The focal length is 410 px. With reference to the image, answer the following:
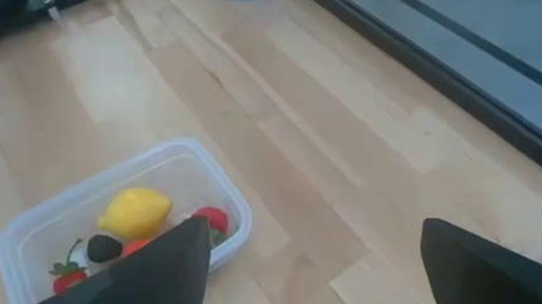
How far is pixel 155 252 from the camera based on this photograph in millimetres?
83

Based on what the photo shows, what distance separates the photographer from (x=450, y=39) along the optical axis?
194.1 centimetres

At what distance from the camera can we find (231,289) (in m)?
0.33

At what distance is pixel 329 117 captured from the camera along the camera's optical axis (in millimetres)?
444

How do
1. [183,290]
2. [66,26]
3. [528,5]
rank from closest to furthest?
[183,290] < [66,26] < [528,5]

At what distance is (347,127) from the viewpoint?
0.43 meters

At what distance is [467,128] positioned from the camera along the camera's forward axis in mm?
424

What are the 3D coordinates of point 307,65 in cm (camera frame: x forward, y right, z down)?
(49.9, 4.5, -10.5)

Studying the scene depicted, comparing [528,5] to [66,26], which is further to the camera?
[528,5]

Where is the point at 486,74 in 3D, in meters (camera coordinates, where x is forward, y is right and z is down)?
(1.777, 0.958, -0.345)

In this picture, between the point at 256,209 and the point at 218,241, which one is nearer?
the point at 218,241

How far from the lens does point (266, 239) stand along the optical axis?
357 millimetres

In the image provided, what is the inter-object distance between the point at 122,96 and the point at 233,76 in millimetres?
132

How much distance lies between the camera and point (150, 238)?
1.132 feet

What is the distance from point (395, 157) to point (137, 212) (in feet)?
0.82

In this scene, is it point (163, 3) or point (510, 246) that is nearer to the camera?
point (510, 246)

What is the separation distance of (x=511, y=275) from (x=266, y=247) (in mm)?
294

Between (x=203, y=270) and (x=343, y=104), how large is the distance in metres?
0.38

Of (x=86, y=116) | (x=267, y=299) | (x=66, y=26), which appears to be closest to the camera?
(x=267, y=299)

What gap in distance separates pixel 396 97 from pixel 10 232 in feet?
1.28

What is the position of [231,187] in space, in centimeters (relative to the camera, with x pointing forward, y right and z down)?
(32.6, -3.2, 2.9)

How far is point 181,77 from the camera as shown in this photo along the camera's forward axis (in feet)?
1.63

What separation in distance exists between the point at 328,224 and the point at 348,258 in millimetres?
36
